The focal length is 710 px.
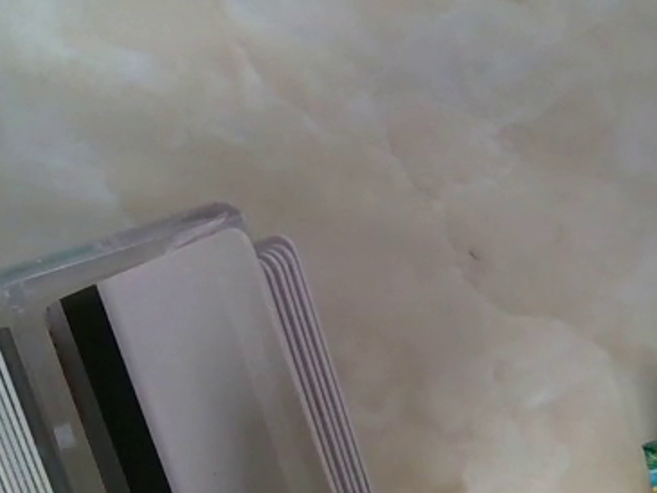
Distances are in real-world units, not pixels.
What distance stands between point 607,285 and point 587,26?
0.202ft

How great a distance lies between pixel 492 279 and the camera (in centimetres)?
16.5

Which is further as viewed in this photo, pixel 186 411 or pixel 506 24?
pixel 506 24

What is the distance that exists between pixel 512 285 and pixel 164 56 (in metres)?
0.09

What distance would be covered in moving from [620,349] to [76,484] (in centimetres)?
12.8

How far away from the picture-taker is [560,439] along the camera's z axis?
165mm

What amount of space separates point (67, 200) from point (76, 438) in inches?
2.98

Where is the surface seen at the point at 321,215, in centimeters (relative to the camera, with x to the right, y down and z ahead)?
(-0.1, -0.7, 16.2)

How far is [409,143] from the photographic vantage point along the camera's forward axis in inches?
6.47

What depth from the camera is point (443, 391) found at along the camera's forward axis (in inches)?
6.45

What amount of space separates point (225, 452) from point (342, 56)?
0.334ft

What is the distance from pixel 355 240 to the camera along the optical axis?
163mm

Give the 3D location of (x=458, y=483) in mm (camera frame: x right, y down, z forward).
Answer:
(31, 57, 164)

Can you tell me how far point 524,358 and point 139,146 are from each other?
0.10 metres

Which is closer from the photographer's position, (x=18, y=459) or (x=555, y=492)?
(x=18, y=459)

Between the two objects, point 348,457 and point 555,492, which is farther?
point 555,492

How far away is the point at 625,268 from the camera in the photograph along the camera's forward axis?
0.17 metres

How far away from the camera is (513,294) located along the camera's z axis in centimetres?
16.5

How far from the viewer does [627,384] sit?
6.57 inches

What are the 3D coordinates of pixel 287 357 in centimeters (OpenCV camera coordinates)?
(-0.5, 1.4, 8.6)

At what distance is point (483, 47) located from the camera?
0.544 ft
